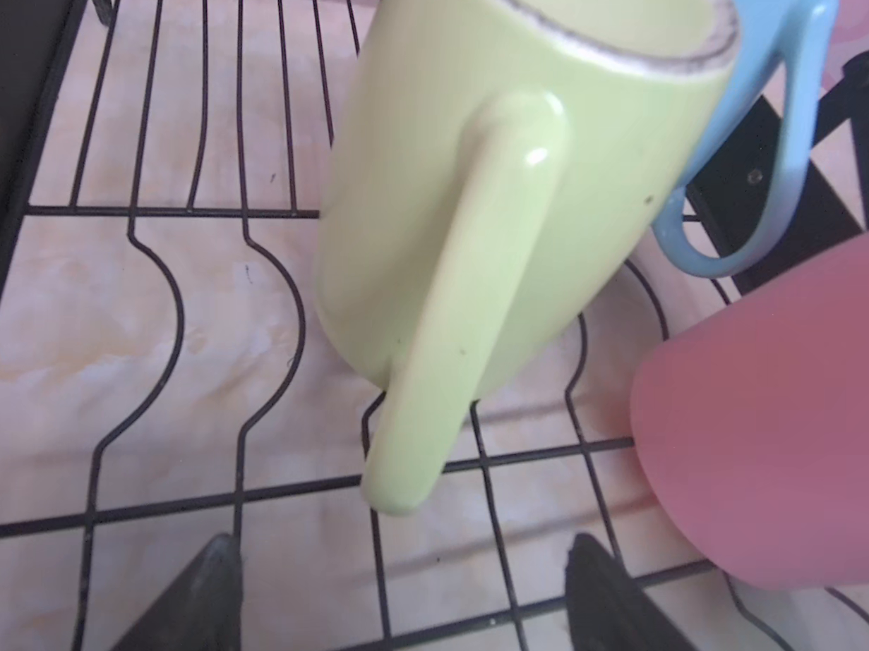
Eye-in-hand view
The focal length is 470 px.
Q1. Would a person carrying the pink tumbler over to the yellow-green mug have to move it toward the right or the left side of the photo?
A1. left

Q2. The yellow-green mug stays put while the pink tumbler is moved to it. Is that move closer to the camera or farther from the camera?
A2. closer

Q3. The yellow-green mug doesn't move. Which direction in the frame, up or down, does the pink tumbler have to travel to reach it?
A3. up

